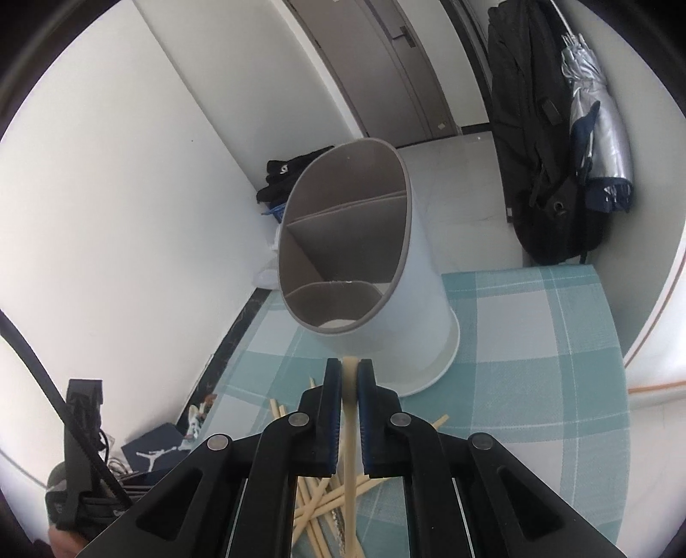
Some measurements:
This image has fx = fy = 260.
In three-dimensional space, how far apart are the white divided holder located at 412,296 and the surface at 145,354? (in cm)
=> 102 cm
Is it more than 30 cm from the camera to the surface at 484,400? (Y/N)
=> N
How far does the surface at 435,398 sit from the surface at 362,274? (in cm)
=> 11 cm
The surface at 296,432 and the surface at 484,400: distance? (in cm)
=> 16 cm
